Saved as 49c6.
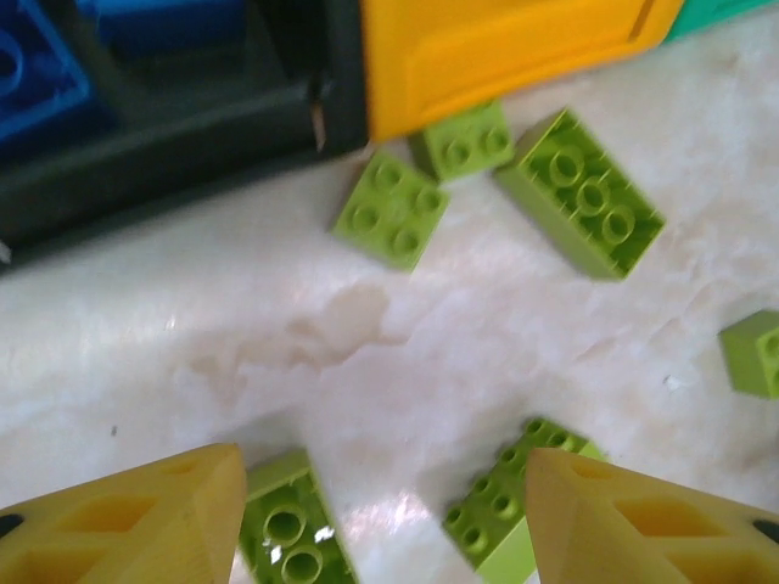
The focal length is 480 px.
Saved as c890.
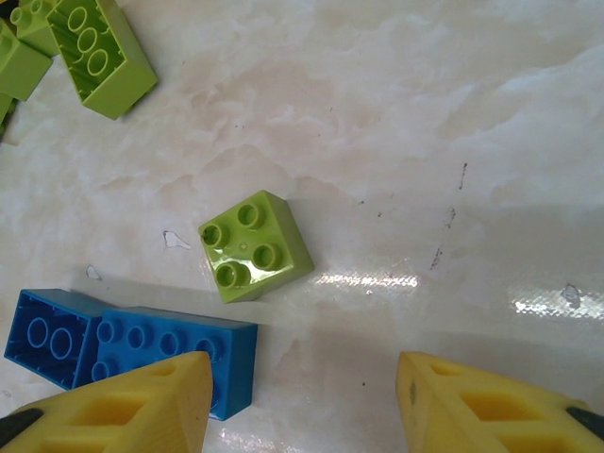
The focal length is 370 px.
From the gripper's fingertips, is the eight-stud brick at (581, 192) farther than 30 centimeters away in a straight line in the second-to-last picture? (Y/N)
N
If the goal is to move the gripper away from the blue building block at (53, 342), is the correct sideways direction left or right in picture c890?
right
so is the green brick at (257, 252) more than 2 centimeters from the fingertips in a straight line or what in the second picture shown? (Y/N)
Y
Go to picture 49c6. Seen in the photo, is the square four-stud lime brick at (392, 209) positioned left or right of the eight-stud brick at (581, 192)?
left
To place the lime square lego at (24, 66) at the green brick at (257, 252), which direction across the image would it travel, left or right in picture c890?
right
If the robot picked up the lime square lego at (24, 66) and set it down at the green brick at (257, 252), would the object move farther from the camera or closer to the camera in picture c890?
closer
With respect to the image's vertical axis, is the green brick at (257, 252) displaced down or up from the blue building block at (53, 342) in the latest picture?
up
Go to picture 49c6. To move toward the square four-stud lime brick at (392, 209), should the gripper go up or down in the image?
up
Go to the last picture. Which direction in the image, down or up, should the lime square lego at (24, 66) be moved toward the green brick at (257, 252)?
down
